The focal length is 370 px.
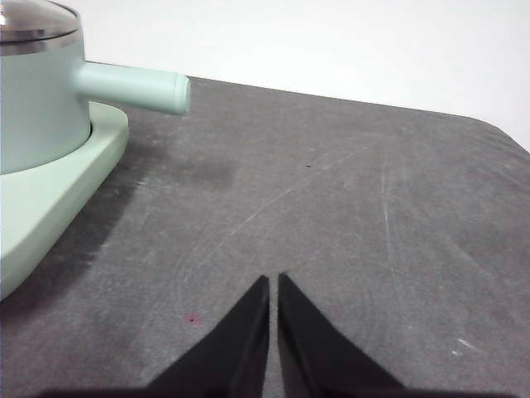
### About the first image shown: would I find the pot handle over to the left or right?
left

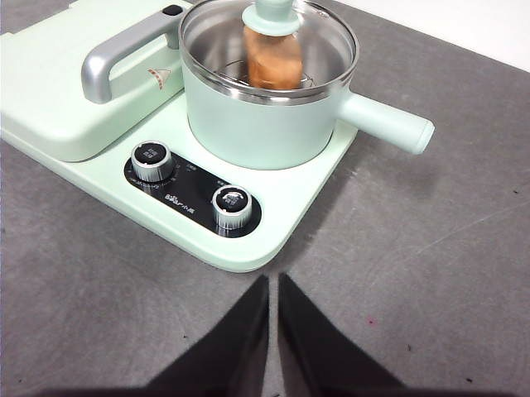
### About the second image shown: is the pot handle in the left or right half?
right

